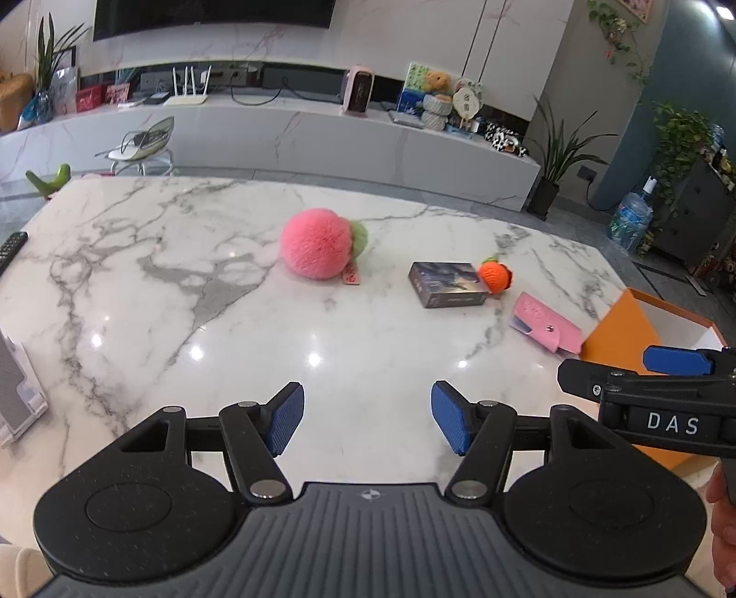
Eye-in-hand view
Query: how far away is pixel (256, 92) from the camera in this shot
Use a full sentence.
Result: Measured from the camera, pixel (256, 92) is 1.37m away.
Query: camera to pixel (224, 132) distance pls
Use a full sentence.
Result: The camera is separated from pixel (224, 132) by 1.29m.
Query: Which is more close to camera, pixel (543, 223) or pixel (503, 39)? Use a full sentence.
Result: In the depth comparison of pixel (543, 223) and pixel (503, 39), the closer one is pixel (503, 39).
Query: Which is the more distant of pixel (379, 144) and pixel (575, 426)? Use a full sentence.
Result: Between pixel (379, 144) and pixel (575, 426), the greater distance from the camera belongs to pixel (379, 144).
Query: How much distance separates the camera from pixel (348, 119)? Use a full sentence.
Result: Pixel (348, 119) appears at a camera distance of 1.33m.
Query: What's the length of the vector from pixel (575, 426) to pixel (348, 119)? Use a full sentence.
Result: distance from pixel (575, 426) to pixel (348, 119) is roughly 1.52m
